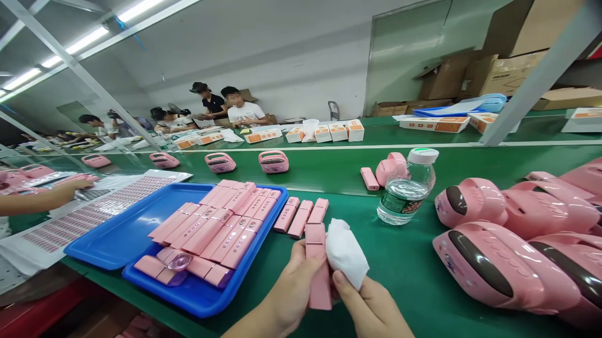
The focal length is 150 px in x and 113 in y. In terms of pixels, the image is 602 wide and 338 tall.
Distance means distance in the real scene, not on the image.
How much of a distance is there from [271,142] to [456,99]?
268.8 cm

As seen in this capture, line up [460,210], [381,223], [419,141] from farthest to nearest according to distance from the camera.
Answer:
[419,141], [381,223], [460,210]

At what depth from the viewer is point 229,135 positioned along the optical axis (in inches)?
47.55

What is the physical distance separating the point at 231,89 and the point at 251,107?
0.284 metres

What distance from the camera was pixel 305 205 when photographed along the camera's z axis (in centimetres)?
38.8

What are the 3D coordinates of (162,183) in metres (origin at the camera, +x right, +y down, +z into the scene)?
(-0.596, 0.083, 0.669)

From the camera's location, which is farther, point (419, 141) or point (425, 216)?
point (419, 141)

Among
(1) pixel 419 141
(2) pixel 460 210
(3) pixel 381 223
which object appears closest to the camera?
(2) pixel 460 210

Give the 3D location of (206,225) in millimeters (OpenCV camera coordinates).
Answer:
(-196, 167, 333)

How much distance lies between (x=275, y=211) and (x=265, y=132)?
0.877 meters

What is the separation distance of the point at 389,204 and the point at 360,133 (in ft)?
2.011

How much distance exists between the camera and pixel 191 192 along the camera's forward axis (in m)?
0.617

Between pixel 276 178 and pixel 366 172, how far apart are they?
1.156 feet

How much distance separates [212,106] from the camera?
2.149 metres

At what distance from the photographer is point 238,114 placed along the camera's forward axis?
175.4 centimetres

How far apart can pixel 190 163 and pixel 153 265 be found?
120.7cm

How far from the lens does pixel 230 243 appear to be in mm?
307

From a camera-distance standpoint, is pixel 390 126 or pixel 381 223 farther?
pixel 390 126

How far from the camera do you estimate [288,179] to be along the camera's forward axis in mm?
639

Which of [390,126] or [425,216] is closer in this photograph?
[425,216]

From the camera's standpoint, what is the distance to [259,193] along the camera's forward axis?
0.435m

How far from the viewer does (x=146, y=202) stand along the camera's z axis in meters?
0.547

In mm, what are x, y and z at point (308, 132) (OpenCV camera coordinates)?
(97, -312, 943)
